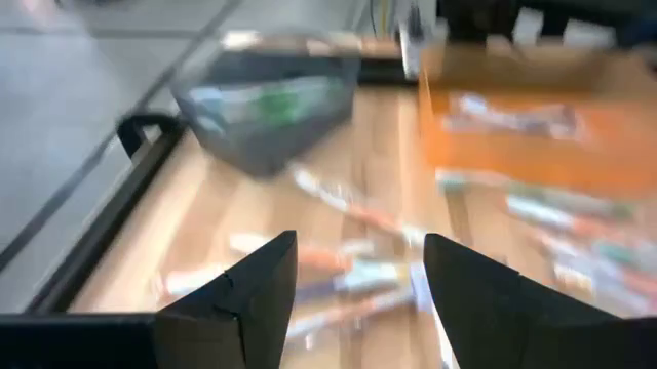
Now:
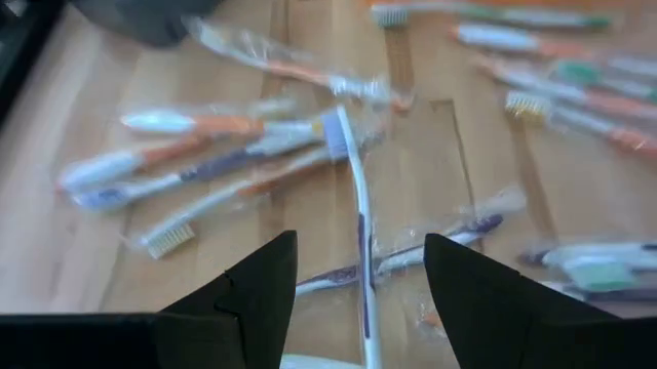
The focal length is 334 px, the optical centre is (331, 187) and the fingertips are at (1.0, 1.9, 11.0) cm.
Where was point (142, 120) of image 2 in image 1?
[241, 240]
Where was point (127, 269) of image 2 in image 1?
out of view
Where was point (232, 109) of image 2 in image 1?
[316, 243]
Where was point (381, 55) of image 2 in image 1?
[443, 213]
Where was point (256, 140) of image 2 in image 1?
[342, 276]
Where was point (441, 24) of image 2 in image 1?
[492, 194]
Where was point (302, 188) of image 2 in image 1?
[378, 327]
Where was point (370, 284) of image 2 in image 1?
out of view
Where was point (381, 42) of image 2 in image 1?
[443, 203]
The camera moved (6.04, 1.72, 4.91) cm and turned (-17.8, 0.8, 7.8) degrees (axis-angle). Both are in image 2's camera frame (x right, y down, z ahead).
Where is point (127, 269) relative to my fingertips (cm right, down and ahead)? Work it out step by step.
Match in image 1: out of view, so can't triangulate
Depth ≈ 20.9 cm
Right of the camera ≈ -12.9 cm
Down from the camera ≈ 5.2 cm
From the fingertips = (right, down, depth) − fingertips = (-12.9, 5.2, 20.9) − (1.0, 1.9, 11.0) = (-13.9, 3.3, 9.9) cm
Between the fingers? no
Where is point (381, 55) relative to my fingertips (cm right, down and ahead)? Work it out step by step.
Match in image 1: (443, 213)
Lens distortion: small
Corrected for the turn = (443, 213) rotated by (17.8, -0.8, -7.8) degrees = (437, 92)
Shift in x = 437 − 381 = 56 px
Pixels from centre = 437 − 331 = 106 px
Depth = (focal length × move right − pixels from centre × move ahead) / shift = (334 × 6.04 − 106 × 4.91) / 56 = (2017.36 − 520.46) / 56 = 1496.9 / 56 = 26.7 cm
Right of the camera = (x − centre x) × depth / focal length = (381 − 331) × 26.7 / 334 = 4.0 cm
Down from the camera = (y − centre y) × depth / focal length = (55 − 187) × 26.7 / 334 = -10.6 cm
From the fingertips = (right, down, depth) − fingertips = (4.0, -10.6, 26.7) − (1.0, 1.9, 11.0) = (3.0, -12.5, 15.7) cm
Between the fingers? no
